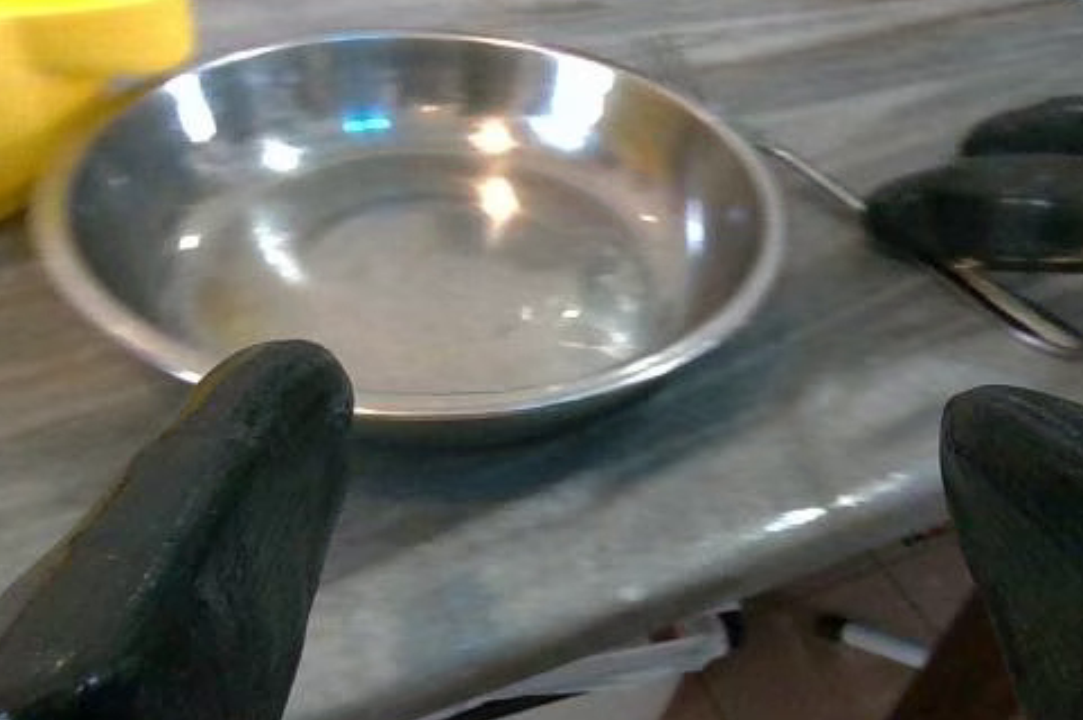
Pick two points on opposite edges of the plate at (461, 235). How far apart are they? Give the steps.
Physical span ~ 15.3 cm
Endpoints: (56, 168), (773, 288)
Span in the image = sqrt((773 - 56)**2 + (288 - 168)**2) = 727 px
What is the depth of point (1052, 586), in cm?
8.0
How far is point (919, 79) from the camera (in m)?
0.363
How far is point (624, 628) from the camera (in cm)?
16.8
